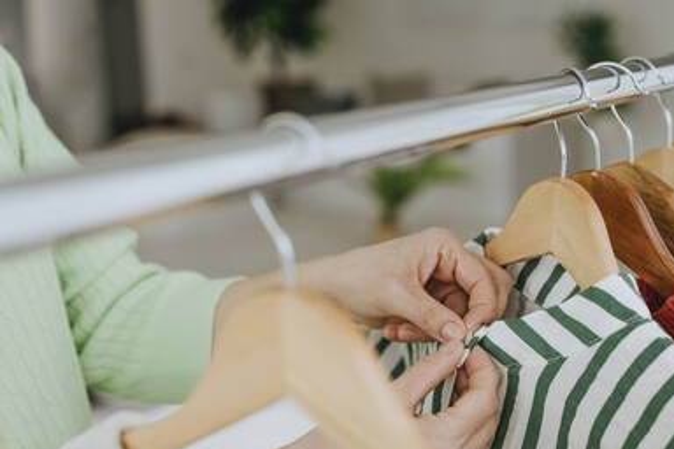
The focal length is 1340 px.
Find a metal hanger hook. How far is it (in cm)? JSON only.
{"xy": [262, 200], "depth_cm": 70.1}
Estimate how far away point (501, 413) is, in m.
0.907
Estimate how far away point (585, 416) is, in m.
0.859
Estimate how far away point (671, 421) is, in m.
0.812
